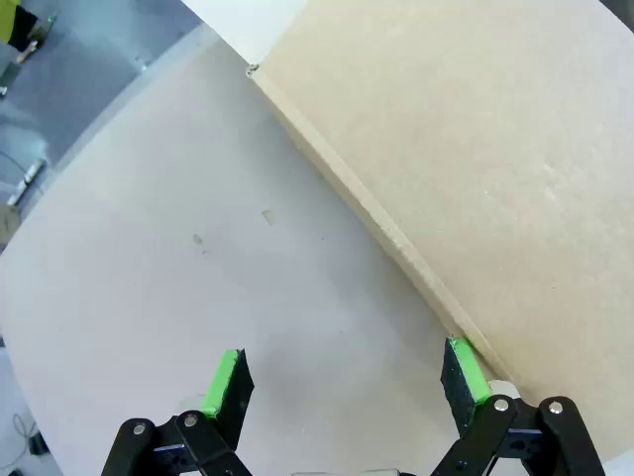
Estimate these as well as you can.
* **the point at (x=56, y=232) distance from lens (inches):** 12.1
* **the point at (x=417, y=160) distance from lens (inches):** 5.2
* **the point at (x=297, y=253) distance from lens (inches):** 10.0
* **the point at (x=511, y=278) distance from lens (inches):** 4.8
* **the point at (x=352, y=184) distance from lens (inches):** 5.7
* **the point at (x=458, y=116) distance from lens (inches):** 4.8
